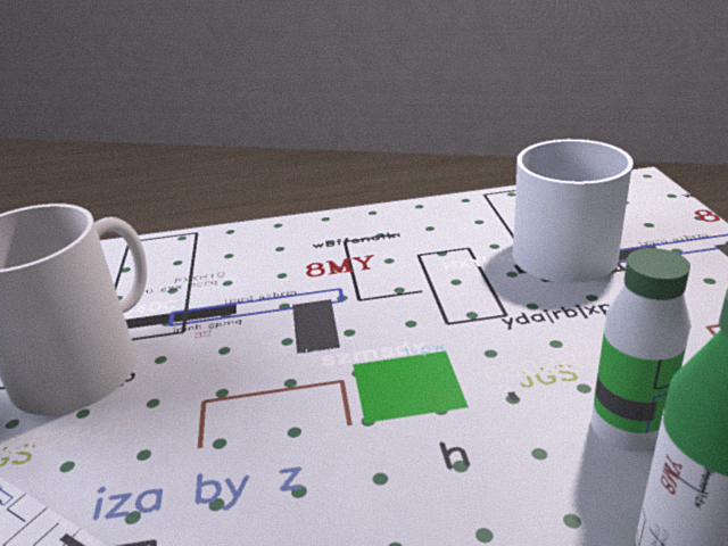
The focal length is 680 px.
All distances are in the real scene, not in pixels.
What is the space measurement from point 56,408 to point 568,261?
0.390 m

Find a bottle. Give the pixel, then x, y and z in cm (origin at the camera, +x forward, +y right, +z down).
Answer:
(642, 349), at (35.7, 14.5, 4.0)

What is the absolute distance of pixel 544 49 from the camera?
2628 mm

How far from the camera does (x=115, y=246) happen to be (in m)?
0.653

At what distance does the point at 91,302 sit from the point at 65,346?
0.107 ft

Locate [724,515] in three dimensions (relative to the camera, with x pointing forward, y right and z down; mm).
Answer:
(271, 142, 96)

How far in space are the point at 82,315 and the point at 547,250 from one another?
0.346 m

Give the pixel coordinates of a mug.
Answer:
(49, 304)

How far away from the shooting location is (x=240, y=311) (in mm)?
544

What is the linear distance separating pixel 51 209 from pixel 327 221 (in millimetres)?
268

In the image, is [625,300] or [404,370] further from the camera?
[404,370]

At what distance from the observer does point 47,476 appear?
0.409 metres

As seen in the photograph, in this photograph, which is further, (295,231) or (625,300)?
(295,231)

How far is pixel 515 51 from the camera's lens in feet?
8.729

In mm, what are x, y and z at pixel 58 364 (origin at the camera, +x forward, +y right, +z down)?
(436, -199, 60)

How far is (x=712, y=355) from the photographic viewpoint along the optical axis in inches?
10.20

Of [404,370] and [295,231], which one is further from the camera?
[295,231]

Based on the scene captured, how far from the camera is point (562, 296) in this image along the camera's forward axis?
53.0 centimetres

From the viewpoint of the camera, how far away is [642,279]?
0.344 metres
